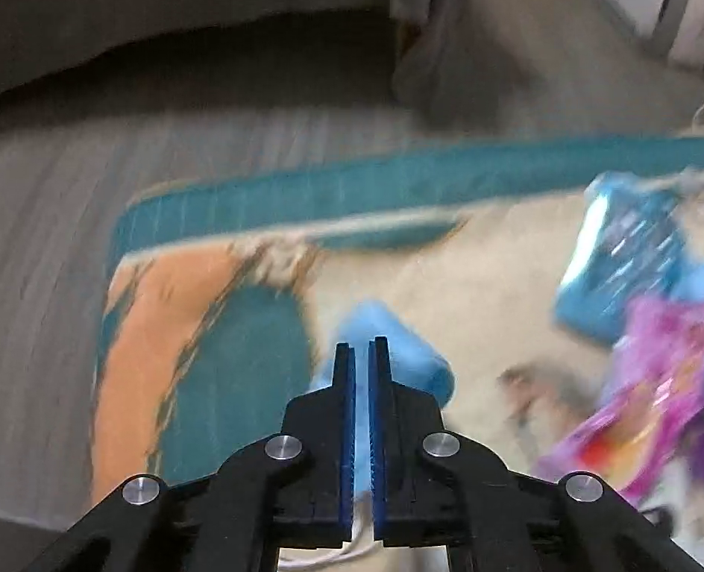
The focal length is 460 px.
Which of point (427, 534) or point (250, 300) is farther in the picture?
point (250, 300)

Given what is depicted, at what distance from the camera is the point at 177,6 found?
0.58 m

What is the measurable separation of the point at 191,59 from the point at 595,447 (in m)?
0.91

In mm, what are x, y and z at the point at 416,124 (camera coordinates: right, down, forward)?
(98, -244, 660)

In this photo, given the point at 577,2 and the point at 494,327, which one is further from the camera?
the point at 577,2

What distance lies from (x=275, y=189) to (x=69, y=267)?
431 mm

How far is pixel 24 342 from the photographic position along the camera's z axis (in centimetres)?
47.7

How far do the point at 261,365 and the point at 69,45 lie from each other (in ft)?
2.52

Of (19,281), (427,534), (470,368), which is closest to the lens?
(427,534)

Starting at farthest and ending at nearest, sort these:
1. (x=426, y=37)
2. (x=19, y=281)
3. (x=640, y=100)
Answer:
(x=640, y=100), (x=426, y=37), (x=19, y=281)

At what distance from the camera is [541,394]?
21.3 cm

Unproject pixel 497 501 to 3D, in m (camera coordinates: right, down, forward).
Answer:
(0.022, 0.034, 0.064)

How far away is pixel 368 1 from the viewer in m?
0.57

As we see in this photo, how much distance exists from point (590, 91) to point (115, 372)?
2.821 ft

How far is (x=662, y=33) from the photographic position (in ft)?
2.45

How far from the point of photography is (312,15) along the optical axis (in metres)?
0.86

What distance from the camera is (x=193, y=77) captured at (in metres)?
0.75

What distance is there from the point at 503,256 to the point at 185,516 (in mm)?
223

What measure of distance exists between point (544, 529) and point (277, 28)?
97.6cm

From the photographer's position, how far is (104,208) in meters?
0.59

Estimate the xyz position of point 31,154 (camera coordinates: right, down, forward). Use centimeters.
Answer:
(-59.0, -22.4, 66.4)

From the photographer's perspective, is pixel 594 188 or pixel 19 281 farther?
pixel 19 281

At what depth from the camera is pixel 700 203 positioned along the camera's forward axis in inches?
10.22
